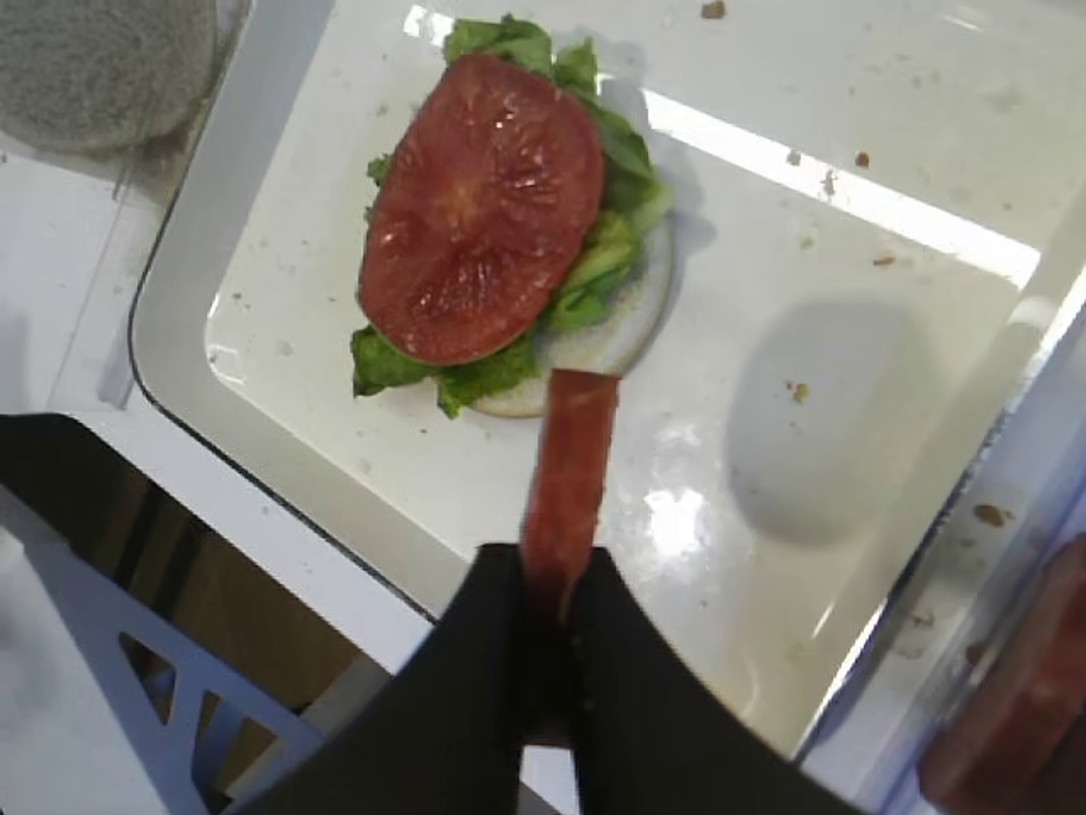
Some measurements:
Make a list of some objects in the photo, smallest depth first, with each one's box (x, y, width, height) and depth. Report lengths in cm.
reddish-brown meat piece: [521, 370, 98, 248]; 10.3 cm
reddish-brown meat piece: [918, 538, 168, 277]; 14.8 cm
clear plastic container: [804, 314, 282, 501]; 20.3 cm
green lettuce leaf: [545, 211, 95, 120]; 20.8 cm
white tray: [132, 0, 954, 754]; 21.7 cm
red tomato slice: [360, 54, 244, 311]; 21.8 cm
green lettuce leaf: [443, 15, 110, 63]; 21.8 cm
green lettuce leaf: [553, 39, 44, 59]; 21.8 cm
green lettuce leaf: [568, 87, 102, 149]; 22.0 cm
gray round bread: [472, 217, 202, 201]; 22.9 cm
green lettuce leaf: [436, 334, 102, 84]; 24.0 cm
green lettuce leaf: [367, 153, 25, 34]; 24.5 cm
green lettuce leaf: [351, 326, 87, 71]; 25.1 cm
gray round bread: [0, 0, 217, 153]; 27.3 cm
clear plastic container: [0, 0, 249, 414]; 34.3 cm

